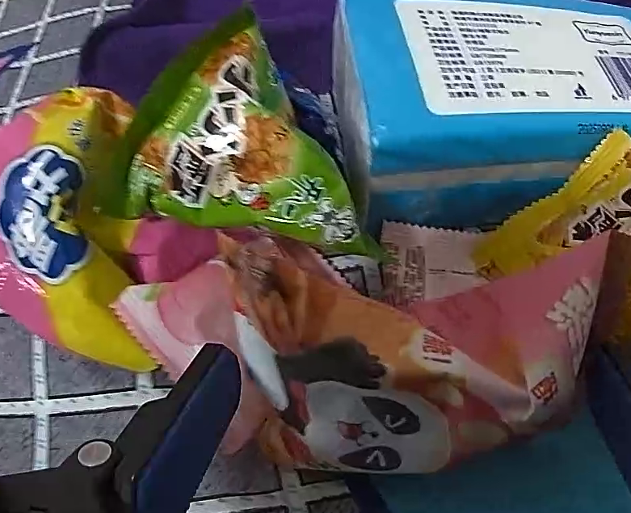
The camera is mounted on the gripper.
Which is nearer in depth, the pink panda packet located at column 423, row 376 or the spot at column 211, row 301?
The pink panda packet located at column 423, row 376.
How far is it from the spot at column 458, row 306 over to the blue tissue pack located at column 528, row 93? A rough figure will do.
92 millimetres.
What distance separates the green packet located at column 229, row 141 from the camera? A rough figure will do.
127 millimetres.
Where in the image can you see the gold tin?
Not in frame.
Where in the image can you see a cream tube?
Not in view.
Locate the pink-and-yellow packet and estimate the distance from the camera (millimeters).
column 27, row 238, 127 millimetres
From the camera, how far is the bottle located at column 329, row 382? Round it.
Bottle not visible.
